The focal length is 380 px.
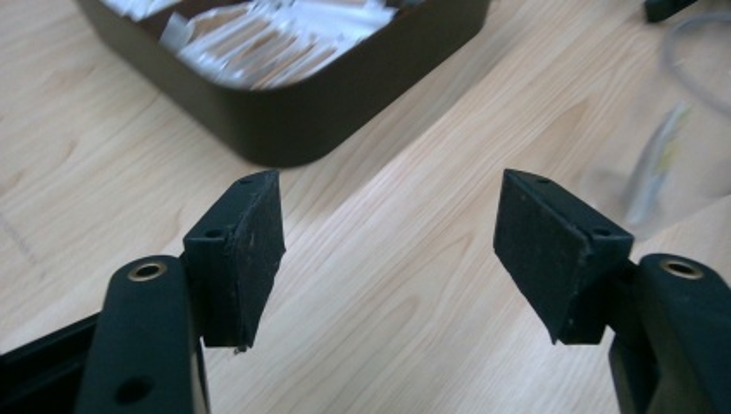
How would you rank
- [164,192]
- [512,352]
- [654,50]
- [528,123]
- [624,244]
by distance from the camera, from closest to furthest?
[624,244] < [512,352] < [164,192] < [528,123] < [654,50]

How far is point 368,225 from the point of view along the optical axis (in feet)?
0.690

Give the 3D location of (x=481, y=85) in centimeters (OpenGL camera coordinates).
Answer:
(8.5, 8.9, -27.3)

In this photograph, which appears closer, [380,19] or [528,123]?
[380,19]

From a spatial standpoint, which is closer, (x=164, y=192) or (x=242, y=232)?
(x=242, y=232)

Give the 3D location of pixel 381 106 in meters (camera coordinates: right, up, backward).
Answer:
(0.011, 0.068, -0.252)

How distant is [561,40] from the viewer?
303mm

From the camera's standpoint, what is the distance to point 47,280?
191 mm

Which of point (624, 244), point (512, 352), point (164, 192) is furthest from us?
point (164, 192)

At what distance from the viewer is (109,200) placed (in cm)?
21.7

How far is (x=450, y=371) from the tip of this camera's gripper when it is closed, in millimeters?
99

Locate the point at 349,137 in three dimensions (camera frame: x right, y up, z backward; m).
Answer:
(-0.011, 0.045, -0.243)

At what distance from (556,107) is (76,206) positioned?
31.2 cm

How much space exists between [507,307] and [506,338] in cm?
1.6

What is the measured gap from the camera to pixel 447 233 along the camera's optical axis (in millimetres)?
208

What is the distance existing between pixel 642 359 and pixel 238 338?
0.077 meters

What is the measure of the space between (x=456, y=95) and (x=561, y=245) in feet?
0.683

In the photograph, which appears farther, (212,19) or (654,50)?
(654,50)

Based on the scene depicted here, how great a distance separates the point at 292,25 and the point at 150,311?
204 millimetres

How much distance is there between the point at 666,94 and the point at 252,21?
0.292m

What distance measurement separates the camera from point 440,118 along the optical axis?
0.833 ft

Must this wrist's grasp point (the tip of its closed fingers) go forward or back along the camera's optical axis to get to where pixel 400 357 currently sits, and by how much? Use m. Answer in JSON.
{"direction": "forward", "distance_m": 0.062}

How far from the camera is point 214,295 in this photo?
2.98 inches

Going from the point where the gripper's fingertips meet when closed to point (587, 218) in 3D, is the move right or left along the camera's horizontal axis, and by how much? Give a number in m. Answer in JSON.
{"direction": "right", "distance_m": 0.037}

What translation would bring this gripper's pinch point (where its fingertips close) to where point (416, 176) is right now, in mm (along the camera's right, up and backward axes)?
(21, 20, -117)

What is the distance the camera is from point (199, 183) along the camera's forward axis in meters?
0.224

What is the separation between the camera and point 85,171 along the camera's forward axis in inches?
9.00
